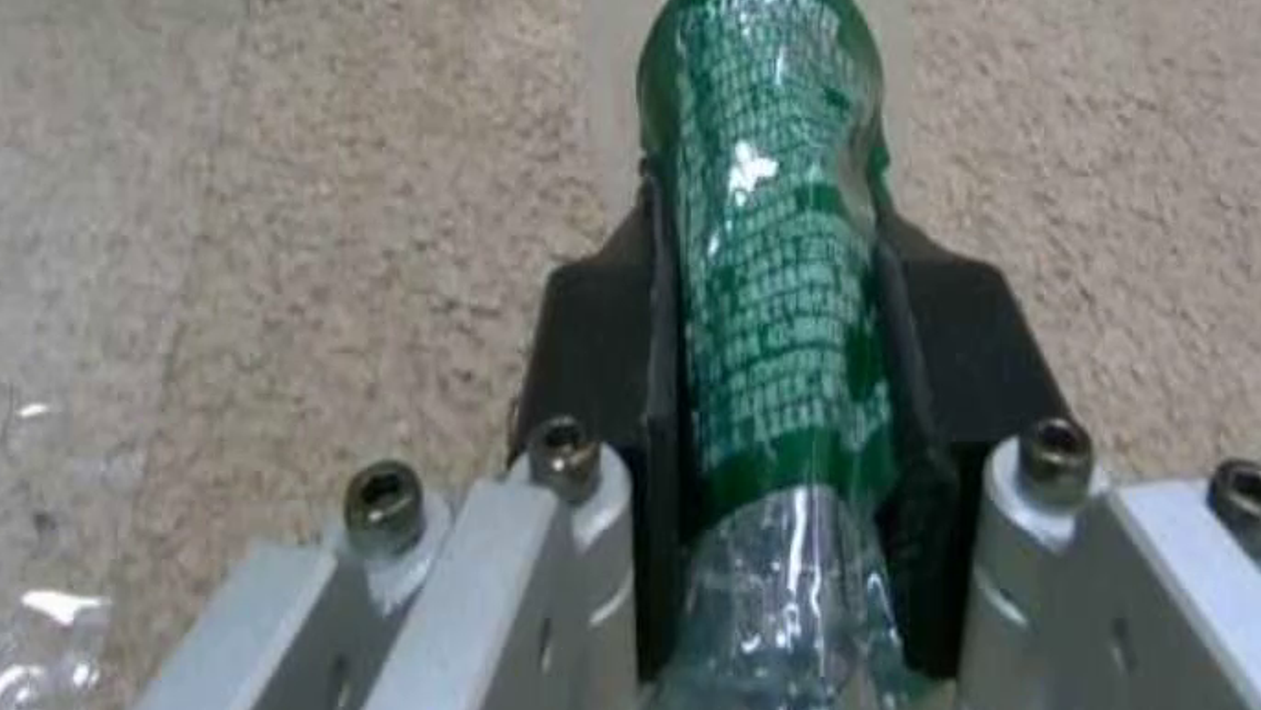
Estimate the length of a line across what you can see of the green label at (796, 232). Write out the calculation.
Actual span ≈ 2.4 cm
Edge pixels: (679, 243), (873, 226)
Apparent span = √((873 - 679)² + (243 - 226)²) = 195 px
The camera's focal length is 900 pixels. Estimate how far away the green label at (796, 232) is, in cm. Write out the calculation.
Depth = focal length × actual span / apparent span = 900 × 2.4 / 195 = 11.1 cm
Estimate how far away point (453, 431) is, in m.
0.161
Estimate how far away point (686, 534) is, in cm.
9.6
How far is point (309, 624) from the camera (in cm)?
7.0
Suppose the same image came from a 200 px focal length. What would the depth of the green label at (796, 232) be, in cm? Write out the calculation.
Depth = focal length × actual span / apparent span = 200 × 2.4 / 195 = 2.5 cm
